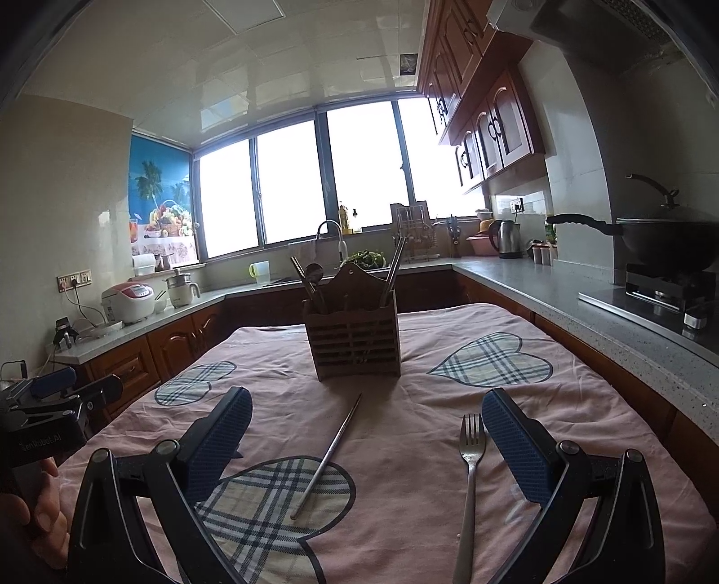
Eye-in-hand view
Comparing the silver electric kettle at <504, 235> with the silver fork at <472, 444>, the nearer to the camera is the silver fork.
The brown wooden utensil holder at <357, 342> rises 4 inches from the table.
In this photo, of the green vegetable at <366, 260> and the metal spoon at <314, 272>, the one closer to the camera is the metal spoon.
